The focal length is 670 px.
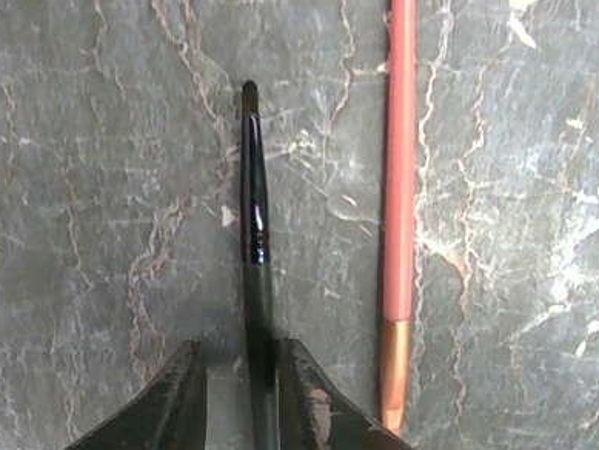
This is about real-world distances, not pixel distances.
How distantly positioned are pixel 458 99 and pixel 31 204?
0.088 metres

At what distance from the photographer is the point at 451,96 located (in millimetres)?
132

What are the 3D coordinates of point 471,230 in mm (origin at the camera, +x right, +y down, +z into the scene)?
(35, 1, 141)

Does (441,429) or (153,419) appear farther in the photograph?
(441,429)

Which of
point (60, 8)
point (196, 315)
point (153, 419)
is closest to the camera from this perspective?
point (153, 419)

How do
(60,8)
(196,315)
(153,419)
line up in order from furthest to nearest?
(196,315) > (60,8) > (153,419)

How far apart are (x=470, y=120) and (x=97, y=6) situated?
0.074 meters

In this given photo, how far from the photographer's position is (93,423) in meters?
0.155

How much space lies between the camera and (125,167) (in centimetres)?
13.4

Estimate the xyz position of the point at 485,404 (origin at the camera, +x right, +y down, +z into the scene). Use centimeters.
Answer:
(4.3, 4.2, 15.6)

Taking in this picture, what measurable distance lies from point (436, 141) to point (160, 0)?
0.059 metres

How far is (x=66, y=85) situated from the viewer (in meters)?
0.128

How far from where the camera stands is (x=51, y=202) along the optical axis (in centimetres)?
13.6

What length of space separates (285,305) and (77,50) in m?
0.067

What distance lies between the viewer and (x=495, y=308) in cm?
14.8

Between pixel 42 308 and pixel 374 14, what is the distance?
93mm

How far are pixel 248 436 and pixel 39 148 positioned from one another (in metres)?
0.082

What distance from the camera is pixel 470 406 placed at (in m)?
0.156

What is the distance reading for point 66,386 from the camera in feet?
0.496

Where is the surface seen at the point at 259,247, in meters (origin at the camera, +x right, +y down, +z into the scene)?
(-0.009, 0.005, 0.140)

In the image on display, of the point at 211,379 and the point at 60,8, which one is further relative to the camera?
the point at 211,379

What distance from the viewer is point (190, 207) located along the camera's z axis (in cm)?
13.7
